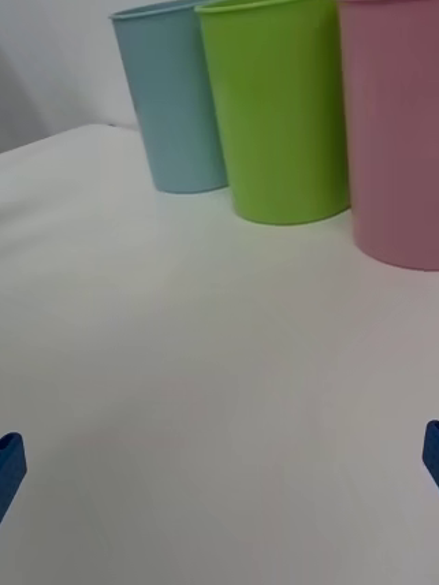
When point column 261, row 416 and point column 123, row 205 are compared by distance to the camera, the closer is point column 261, row 416.
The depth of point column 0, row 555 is 12 inches.
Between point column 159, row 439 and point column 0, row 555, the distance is 4 inches.
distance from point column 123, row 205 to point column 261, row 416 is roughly 17 inches
